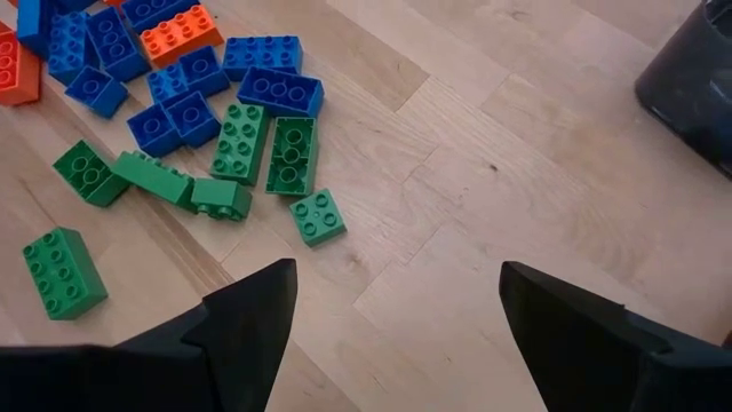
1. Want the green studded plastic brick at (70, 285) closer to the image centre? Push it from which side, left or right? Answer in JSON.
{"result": "left"}
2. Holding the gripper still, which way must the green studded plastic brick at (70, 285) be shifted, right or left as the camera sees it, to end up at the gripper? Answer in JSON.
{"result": "right"}
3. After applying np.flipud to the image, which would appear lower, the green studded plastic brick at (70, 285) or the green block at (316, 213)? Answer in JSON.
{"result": "the green block"}
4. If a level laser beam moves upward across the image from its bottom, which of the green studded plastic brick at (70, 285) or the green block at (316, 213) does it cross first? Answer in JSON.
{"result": "the green studded plastic brick"}
